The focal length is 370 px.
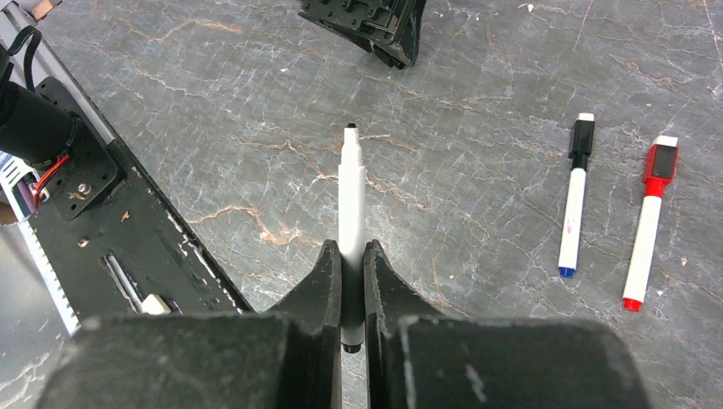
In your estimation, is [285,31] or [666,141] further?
[285,31]

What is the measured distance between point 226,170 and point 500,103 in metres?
0.23

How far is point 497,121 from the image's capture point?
10.86 inches

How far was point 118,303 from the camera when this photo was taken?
0.30 metres

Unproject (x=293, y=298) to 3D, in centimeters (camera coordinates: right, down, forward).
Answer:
(-1.6, 2.2, 8.8)

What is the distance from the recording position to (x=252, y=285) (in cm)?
28.3

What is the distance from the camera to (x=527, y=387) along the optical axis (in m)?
0.03

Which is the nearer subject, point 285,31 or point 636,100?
point 636,100

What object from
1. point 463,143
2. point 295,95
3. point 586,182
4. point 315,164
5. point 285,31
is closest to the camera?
point 586,182

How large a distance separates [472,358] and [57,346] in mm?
393

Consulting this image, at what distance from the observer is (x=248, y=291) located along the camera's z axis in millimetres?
282

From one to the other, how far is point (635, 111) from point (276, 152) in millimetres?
271

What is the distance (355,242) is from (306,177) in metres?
0.19

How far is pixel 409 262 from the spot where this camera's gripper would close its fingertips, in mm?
117

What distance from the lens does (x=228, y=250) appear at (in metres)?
0.30

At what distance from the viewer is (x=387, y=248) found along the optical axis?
26.5 centimetres

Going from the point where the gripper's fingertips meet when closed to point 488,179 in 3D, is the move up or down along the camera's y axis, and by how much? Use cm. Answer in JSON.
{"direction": "up", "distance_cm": 3.6}

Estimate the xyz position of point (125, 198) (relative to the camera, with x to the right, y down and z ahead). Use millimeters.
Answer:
(-220, -7, 344)

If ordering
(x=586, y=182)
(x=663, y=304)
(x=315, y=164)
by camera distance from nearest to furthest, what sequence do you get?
(x=663, y=304), (x=586, y=182), (x=315, y=164)

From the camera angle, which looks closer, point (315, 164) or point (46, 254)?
point (315, 164)

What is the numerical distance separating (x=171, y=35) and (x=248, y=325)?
46.8cm

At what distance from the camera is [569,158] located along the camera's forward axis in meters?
0.25

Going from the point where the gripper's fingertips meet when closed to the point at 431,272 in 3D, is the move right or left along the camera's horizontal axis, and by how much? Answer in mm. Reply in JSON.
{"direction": "right", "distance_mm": 51}

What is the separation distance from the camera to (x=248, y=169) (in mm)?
320

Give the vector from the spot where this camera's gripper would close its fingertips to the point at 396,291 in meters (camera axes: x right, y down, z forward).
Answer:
(0.011, 0.005, -0.057)

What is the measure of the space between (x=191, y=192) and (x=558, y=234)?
295 millimetres

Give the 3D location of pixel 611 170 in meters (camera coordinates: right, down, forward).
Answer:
(0.168, -0.023, 0.244)
